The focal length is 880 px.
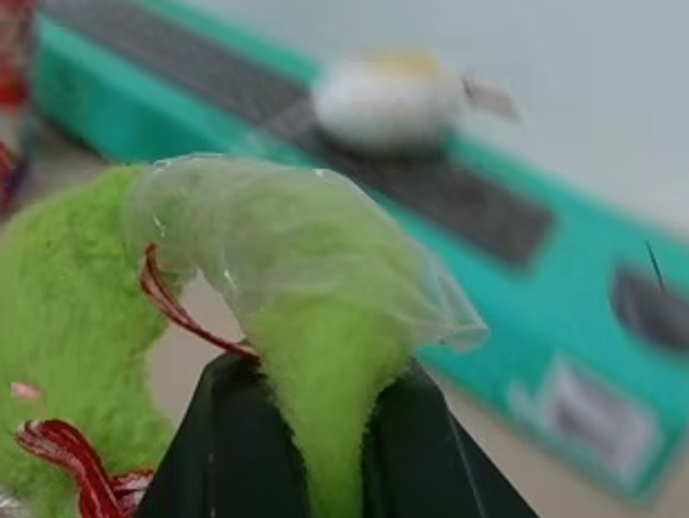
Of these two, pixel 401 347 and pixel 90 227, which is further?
pixel 90 227

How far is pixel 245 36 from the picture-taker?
2.016 feet

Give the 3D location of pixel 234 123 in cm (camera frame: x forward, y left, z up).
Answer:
(47.9, 6.0, 7.4)

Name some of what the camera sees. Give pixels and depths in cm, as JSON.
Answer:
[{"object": "green plush keychain", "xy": [278, 325], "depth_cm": 8.1}]

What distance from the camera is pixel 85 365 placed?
4.26 inches

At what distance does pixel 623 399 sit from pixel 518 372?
0.140ft

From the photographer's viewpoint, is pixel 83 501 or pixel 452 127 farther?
pixel 452 127

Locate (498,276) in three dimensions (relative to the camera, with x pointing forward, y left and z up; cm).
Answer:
(40.1, -6.6, -0.8)

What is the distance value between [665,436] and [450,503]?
30.5 centimetres

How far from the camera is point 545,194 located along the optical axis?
490mm

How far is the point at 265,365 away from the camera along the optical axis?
8.0cm

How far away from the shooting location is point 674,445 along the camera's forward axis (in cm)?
34.9

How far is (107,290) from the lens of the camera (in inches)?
4.42

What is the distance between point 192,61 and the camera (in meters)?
0.550

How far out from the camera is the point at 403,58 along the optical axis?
0.478 meters

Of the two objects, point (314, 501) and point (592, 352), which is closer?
point (314, 501)

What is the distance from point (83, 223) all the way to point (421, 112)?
37.5 cm
